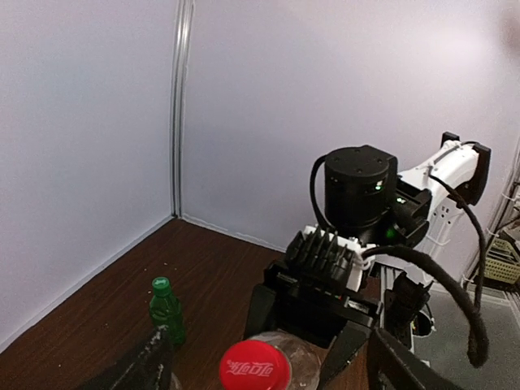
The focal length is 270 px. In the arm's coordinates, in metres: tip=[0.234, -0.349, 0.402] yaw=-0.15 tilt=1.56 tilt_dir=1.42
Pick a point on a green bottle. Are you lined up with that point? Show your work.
Green bottle: pixel (166, 311)
Going straight down, the gripper lands at: (265, 367)
Gap right in the image ≈ -0.148 m
Gap up in the image ≈ 0.242 m
Image right, in the arm's axes = (cos(yaw), sin(yaw)) = (cos(-0.15), sin(-0.15)) = (0.989, -0.149)
Image up, in the arm's axes = (-sin(yaw), cos(yaw)) = (0.149, 0.989)
Move = gap right · image right + gap up · image up = -0.148 · (0.989, -0.149) + 0.242 · (0.149, 0.989) = (-0.110, 0.261) m
Goal = tip + move = (0.234, -0.349) + (-0.110, 0.261) = (0.124, -0.088) m
Distance to move = √((-0.110)² + 0.261²) = 0.283 m
Lined up (within 0.02 m)? 0.283 ≥ 0.02, so no
